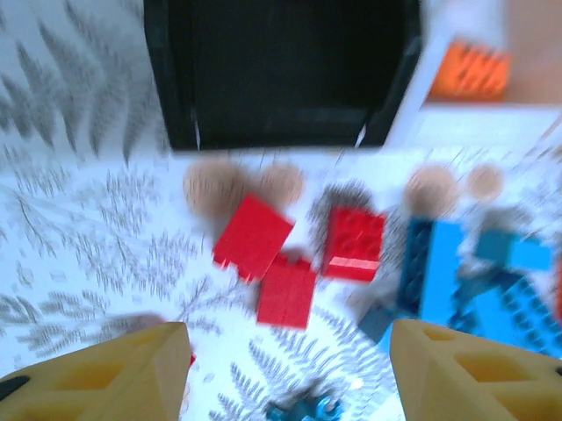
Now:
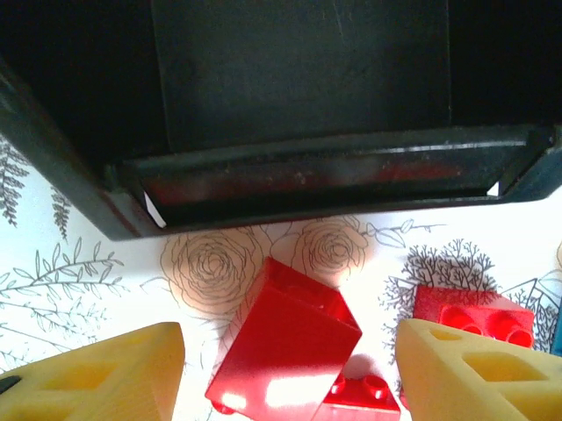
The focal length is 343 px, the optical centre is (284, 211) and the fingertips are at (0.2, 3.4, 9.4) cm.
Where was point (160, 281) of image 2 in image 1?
[181, 196]
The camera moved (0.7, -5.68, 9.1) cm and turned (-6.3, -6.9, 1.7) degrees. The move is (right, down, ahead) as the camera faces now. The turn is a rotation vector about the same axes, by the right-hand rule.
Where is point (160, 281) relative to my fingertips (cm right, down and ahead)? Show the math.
In image 1: (181, 196)
Lens distortion: small
Corrected for the turn = (181, 196) rotated by (6.3, 6.9, -1.7) degrees = (223, 161)
Shift in y = 161 - 281 = -120 px
Pixels from centre = 161 - 211 = -50 px
Depth = (focal length * move down - pixels from centre * move ahead) / shift = (343 * (-5.68) - (-50) * 9.1) / (-120) = (-1948.24 - (-455)) / (-120) = -1493.24 / (-120) = 12.4 cm
Right of the camera = (x - centre x) * depth / focal length = (160 - 284) * 12.4 / 343 = -4.5 cm
Down from the camera = (y - centre y) * depth / focal length = (281 - 211) * 12.4 / 343 = 2.5 cm
Offset = (right, down, depth) - fingertips = (-4.5, 2.5, 12.4) - (0.2, 3.4, 9.4) = (-4.7, -0.9, 3.0) cm
Would the fingertips close on that exact spot? no
